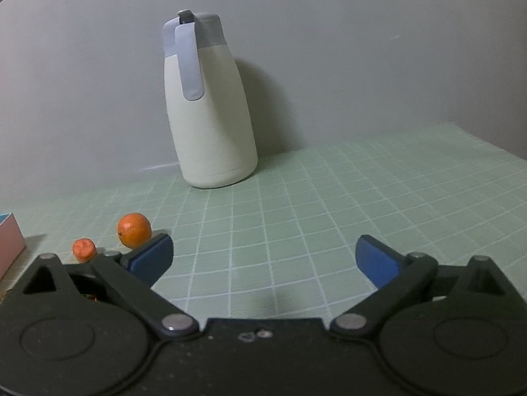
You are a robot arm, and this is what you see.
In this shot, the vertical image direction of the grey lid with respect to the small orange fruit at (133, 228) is up.
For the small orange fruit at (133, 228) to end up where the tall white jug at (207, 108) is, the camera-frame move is 2.5 in right, 5.9 in up and 4.3 in forward.
